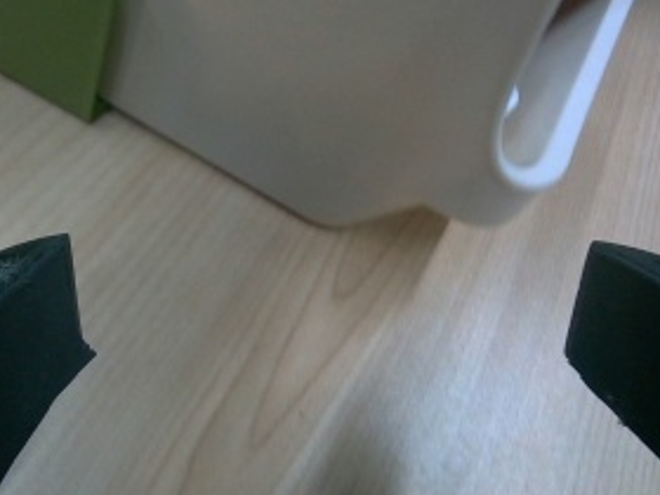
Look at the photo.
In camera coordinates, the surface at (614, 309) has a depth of 7.8 cm.
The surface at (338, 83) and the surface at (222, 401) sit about 8.8 cm from each other.
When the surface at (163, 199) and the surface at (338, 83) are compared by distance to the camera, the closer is the surface at (338, 83).
